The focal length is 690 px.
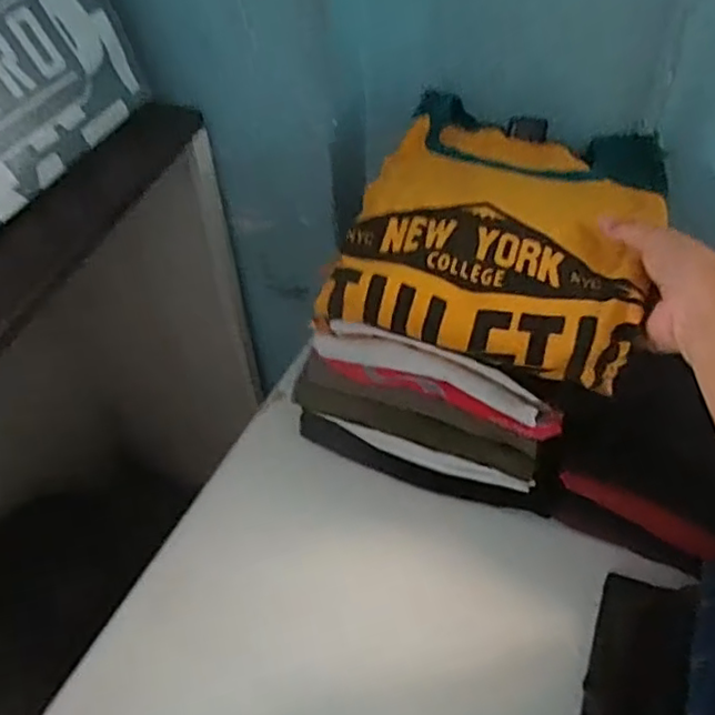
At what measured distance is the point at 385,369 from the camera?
1.797 ft

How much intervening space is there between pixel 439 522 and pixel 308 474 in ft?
0.41

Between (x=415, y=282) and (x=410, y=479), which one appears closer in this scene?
(x=415, y=282)

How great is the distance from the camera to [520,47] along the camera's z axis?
0.58 metres

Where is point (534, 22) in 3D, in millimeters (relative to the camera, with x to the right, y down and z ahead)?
(144, -272, 564)

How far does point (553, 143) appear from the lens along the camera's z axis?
57.9cm

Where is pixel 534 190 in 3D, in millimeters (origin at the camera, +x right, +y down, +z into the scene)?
(131, -123, 511)

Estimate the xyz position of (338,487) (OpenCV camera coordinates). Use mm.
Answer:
(-18, 118, 628)

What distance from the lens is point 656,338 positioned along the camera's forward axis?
1.400ft

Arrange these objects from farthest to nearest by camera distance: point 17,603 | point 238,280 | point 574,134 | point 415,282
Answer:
point 17,603 → point 238,280 → point 574,134 → point 415,282

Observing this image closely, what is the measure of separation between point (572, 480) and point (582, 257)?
0.19 metres

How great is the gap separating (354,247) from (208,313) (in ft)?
1.28

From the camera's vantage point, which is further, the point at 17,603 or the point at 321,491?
the point at 17,603

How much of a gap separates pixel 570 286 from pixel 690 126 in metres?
0.22

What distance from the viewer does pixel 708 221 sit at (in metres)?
0.61

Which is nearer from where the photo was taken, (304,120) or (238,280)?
(304,120)

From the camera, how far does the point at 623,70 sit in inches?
21.53

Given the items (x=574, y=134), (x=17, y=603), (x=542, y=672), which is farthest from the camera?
(x=17, y=603)

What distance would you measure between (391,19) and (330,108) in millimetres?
93

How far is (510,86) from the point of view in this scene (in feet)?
1.97

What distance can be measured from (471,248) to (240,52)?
28.5cm

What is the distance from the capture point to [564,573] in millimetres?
564

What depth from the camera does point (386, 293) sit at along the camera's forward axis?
0.46 metres
